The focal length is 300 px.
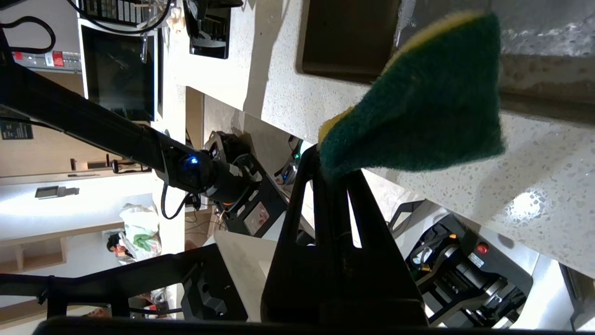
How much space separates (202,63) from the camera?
0.837 meters

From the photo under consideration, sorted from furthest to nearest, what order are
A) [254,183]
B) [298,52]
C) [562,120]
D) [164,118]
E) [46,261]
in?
[46,261]
[164,118]
[254,183]
[298,52]
[562,120]

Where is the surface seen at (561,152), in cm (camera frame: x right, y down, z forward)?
(19.2, -1.1, 21.5)

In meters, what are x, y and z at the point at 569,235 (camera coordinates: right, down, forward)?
(0.197, 0.049, 0.214)

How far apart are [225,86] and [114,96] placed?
833 millimetres

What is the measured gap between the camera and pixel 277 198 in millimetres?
616

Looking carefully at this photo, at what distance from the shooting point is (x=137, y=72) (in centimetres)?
127.2

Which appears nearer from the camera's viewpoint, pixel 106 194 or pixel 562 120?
pixel 562 120

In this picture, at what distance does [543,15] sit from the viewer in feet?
1.234

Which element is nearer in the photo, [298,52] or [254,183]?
[298,52]

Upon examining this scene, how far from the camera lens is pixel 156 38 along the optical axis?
4.024 ft

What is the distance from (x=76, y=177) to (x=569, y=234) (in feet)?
11.544

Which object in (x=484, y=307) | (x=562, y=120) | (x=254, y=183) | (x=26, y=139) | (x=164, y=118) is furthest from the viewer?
(x=26, y=139)

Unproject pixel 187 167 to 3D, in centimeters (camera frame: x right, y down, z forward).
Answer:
(-20.4, -0.1, 55.9)

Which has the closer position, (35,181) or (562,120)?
(562,120)

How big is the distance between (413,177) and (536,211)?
0.111 meters

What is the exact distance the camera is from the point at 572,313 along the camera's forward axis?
69.3cm

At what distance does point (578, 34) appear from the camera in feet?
1.150

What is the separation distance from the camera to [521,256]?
0.747 metres

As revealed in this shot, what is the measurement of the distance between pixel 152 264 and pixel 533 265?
0.863 meters

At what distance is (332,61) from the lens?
20.68 inches

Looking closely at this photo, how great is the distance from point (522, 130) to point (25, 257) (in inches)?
215.72

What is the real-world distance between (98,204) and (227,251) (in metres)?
3.343
